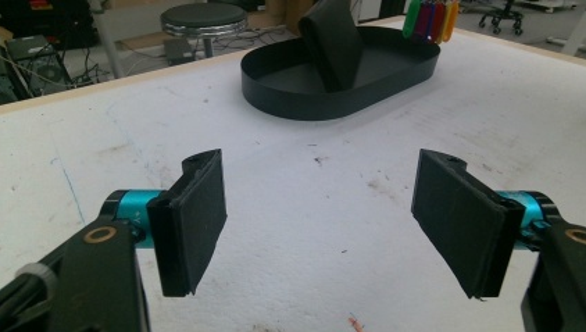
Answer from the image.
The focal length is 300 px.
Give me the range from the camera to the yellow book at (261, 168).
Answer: I can't answer that: there isn't a yellow book in the photo.
Can you see the tags? Return a boolean.
Answer: True
